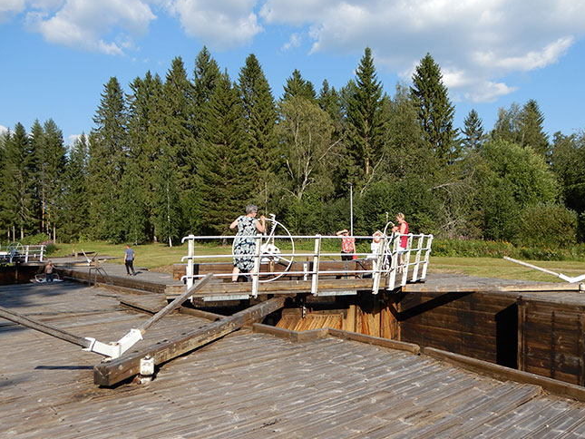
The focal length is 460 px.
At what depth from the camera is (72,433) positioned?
12.3 ft

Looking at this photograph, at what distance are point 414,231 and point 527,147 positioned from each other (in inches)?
1147

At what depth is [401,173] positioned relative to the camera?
47.5m

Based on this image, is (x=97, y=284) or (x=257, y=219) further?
(x=97, y=284)

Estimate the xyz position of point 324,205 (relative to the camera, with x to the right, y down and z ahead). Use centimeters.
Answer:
(315, -137, 4528)

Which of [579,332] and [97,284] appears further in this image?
[97,284]

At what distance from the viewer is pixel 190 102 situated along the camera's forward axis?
217ft

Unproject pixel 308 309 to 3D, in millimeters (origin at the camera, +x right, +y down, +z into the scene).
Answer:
(392, 2143, 10858)

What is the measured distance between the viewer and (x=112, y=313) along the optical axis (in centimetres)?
967

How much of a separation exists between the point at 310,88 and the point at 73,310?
215 feet

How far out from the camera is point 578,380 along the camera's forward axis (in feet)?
26.3

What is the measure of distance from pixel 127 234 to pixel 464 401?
60.9 m

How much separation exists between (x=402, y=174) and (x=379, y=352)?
1698 inches

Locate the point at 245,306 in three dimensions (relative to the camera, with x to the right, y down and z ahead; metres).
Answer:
(-1.05, 1.95, 10.36)

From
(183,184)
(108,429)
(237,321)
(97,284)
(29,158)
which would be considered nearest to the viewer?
(108,429)

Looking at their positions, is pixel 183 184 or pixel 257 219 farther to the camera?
pixel 183 184

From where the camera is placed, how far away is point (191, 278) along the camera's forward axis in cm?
808

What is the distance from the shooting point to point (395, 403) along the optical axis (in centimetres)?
428

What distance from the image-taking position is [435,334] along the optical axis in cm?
1135

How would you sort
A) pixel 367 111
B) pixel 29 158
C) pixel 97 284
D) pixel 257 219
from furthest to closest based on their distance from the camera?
pixel 29 158 > pixel 367 111 > pixel 97 284 > pixel 257 219

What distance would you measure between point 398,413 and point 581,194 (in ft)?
188

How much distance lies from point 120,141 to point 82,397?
72.6 m

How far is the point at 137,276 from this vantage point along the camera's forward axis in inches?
834
